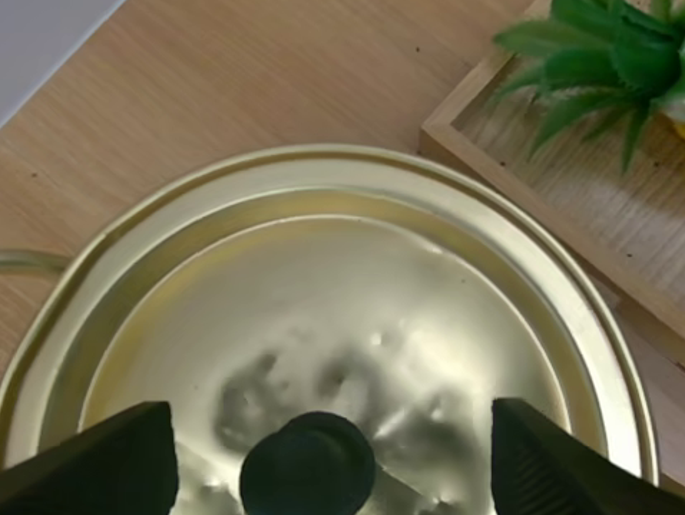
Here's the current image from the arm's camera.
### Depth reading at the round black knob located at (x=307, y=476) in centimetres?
11.4

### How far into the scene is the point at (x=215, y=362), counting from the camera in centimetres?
15.0

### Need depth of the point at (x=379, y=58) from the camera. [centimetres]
24.1

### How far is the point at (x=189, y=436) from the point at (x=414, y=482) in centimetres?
5.9

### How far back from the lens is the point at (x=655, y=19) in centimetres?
17.1

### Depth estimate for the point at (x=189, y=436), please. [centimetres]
14.6

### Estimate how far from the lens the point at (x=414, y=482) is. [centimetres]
13.4

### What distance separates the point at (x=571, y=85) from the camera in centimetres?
17.7

